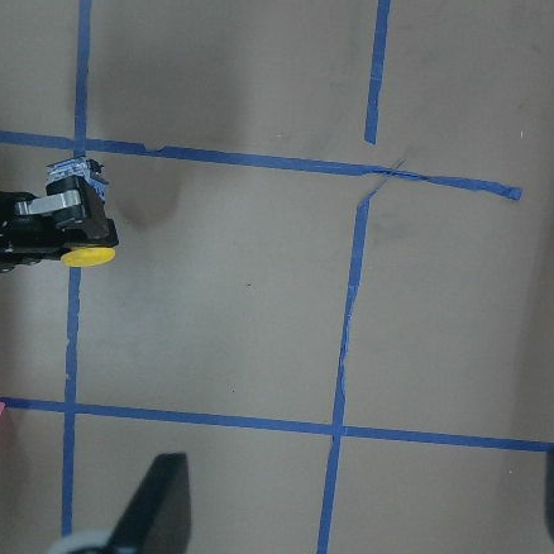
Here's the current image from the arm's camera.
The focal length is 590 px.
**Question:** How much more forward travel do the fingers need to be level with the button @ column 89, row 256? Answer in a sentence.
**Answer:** The along-axis distance from the fingertips to the button @ column 89, row 256 works out to 261 mm.

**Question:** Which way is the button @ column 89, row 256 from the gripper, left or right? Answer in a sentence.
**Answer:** The side of the gripper that the button @ column 89, row 256 is on is the left.

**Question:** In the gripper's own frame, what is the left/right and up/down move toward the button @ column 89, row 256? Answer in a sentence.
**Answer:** In the gripper frame, pointing the fingers straight at the button @ column 89, row 256 calls for a shift of 179 mm left and 28 mm up.

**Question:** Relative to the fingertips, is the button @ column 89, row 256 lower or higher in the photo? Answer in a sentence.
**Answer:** In the photo, the button @ column 89, row 256 appears higher than the fingertips.

